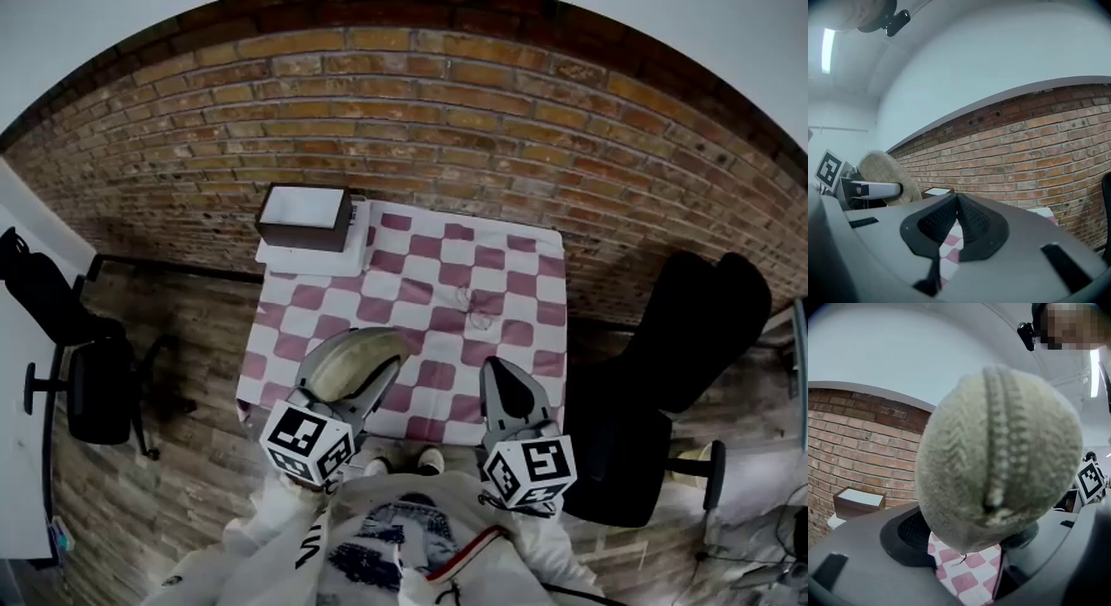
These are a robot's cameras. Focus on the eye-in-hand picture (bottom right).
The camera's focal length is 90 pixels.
farther target (the spot at <933, 468>, the spot at <890, 422>)	spot at <890, 422>
the spot at <898, 482> depth (cm)	45.2
lens-to-spot at <897, 487> distance (cm)	44.6
depth of the spot at <906, 499> (cm)	46.6
